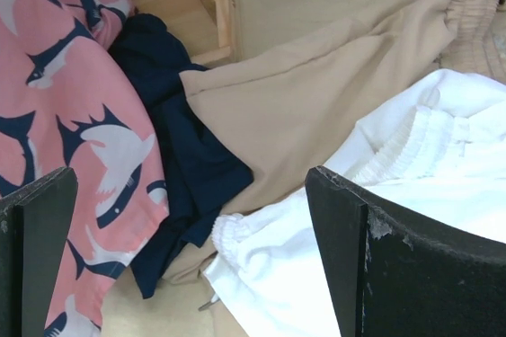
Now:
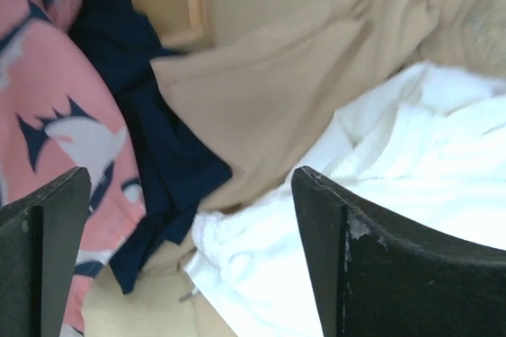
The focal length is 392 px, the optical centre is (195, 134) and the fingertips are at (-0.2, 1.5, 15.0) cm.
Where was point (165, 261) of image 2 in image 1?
[186, 266]
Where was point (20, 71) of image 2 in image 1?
[62, 78]
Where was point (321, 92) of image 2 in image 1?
[342, 101]
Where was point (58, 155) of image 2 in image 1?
[90, 158]
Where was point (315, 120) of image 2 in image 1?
[336, 129]
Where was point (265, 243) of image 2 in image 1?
[283, 241]
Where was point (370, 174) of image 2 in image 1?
[389, 175]
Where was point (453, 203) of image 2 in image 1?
[476, 202]
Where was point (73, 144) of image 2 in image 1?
[104, 148]
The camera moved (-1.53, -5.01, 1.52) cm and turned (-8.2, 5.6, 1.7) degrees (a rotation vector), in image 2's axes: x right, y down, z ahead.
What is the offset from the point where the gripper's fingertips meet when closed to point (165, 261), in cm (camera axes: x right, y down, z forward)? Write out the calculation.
In image 1: (186, 266)
Lens distortion: small
With the camera's turn undone = (186, 266) rotated by (8.2, -5.6, -1.7) degrees = (151, 207)
Parallax in y = 207 − 261 = -54 px
Pixels from centre = 207 − 134 = 73 px
Depth = (focal length × move down − pixels from centre × move ahead) / parallax = (392 × (-5.01) − 73 × 1.52) / (-54) = (-1963.92 − 110.96) / (-54) = -2074.88 / (-54) = 38.4 cm
Right of the camera = (x − centre x) × depth / focal length = (165 − 195) × 38.4 / 392 = -2.9 cm
Down from the camera = (y − centre y) × depth / focal length = (261 − 134) × 38.4 / 392 = 12.4 cm
Offset = (right, down, depth) − fingertips = (-2.9, 12.4, 38.4) − (-0.2, 1.5, 15.0) = (-2.7, 10.9, 23.4) cm
Between the fingers? no
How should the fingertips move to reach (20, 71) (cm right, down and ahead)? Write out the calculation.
In image 1: (62, 78)
Lens distortion: small
With the camera's turn undone = (62, 78) rotated by (8.2, -5.6, -1.7) degrees = (10, 21)
Parallax in y = 21 − 71 = -50 px
Pixels from centre = 21 − 134 = -113 px
Depth = (focal length × move down − pixels from centre × move ahead) / parallax = (392 × (-5.01) − (-113) × 1.52) / (-50) = (-1963.92 − (-171.76)) / (-50) = -1792.16 / (-50) = 35.8 cm
Right of the camera = (x − centre x) × depth / focal length = (20 − 195) × 35.8 / 392 = -16.0 cm
Down from the camera = (y − centre y) × depth / focal length = (71 − 134) × 35.8 / 392 = -5.8 cm
Offset = (right, down, depth) − fingertips = (-16.0, -5.8, 35.8) − (-0.2, 1.5, 15.0) = (-15.8, -7.3, 20.8) cm
Between the fingers? no
